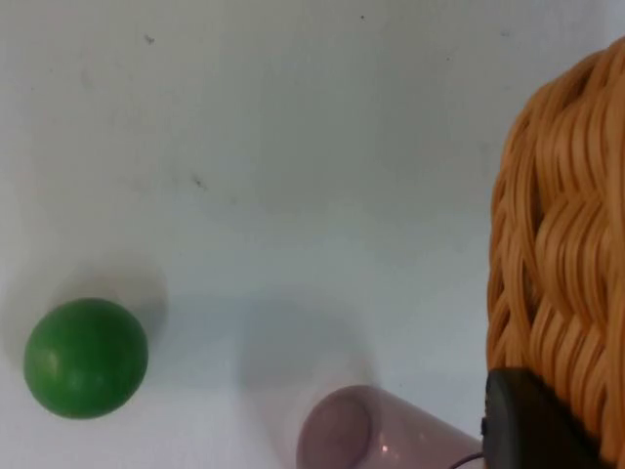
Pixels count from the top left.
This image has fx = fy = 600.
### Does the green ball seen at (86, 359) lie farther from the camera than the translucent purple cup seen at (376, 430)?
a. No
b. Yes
a

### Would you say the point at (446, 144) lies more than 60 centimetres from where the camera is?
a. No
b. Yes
a

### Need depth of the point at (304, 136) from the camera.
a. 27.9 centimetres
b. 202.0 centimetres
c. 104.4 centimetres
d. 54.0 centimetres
a

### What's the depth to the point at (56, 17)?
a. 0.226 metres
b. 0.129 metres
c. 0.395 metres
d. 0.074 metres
a

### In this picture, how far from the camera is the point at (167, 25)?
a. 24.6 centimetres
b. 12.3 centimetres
a

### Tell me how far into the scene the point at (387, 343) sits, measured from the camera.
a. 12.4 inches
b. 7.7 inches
a

